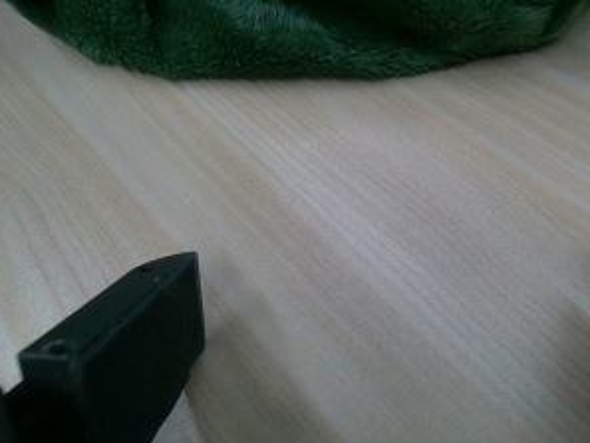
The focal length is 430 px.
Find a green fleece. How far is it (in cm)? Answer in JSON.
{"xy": [171, 38], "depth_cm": 13.2}
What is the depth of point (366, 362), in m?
0.096
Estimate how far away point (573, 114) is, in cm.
13.0
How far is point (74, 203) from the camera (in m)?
0.116
